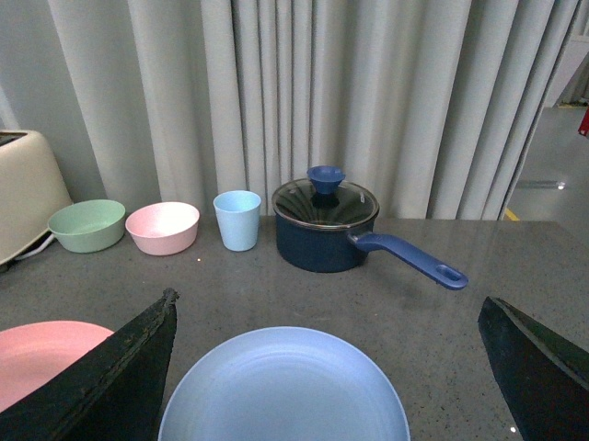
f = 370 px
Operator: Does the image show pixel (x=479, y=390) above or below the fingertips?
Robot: below
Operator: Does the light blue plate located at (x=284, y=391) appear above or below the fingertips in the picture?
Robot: below
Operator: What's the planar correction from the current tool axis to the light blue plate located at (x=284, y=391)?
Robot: 19 mm to the left / 277 mm down
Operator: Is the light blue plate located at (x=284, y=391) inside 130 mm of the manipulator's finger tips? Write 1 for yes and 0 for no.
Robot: 0
